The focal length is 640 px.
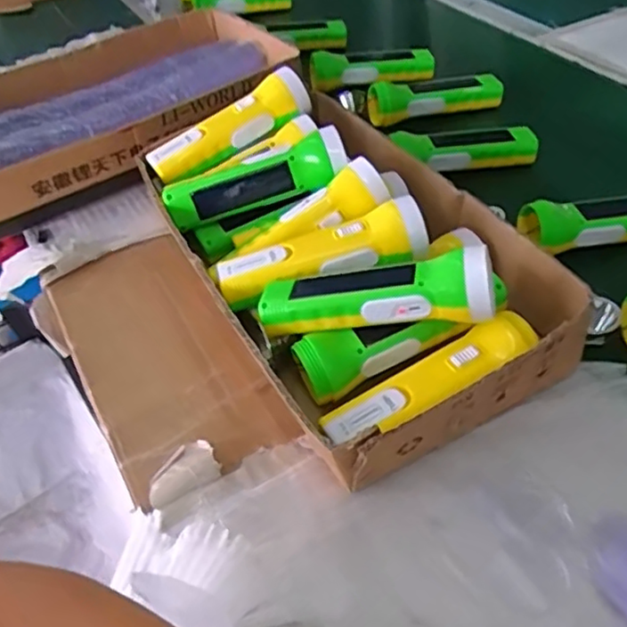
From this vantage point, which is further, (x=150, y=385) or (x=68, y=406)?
(x=68, y=406)

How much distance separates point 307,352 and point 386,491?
0.111 m

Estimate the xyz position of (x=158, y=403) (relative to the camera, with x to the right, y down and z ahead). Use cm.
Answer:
(-12.3, 7.1, 50.9)

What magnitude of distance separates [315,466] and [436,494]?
3.37 inches

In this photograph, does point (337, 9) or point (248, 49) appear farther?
point (337, 9)

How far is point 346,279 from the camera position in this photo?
464mm

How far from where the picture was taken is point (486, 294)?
0.420 metres

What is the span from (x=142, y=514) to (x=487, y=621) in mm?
232

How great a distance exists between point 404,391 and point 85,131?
1.655 feet

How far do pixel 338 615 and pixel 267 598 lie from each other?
0.043 metres

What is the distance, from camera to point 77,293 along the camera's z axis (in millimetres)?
594

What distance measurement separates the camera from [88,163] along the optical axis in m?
0.653

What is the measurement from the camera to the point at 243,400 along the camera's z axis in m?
0.501

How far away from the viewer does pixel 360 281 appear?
1.505 ft

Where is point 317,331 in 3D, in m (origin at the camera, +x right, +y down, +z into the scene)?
(0.003, 0.013, 0.466)

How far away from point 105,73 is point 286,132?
306mm

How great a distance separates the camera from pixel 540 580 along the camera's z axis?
384 millimetres

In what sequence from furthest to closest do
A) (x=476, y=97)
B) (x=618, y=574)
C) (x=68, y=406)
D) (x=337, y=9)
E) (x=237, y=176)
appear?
(x=337, y=9)
(x=68, y=406)
(x=476, y=97)
(x=237, y=176)
(x=618, y=574)

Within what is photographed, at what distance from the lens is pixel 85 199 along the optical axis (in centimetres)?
68.9

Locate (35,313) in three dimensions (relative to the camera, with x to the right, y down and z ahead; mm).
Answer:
(-263, 0, 611)

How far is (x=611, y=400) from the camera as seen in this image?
46.4 cm

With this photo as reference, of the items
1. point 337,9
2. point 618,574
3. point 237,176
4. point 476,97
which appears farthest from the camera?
point 337,9
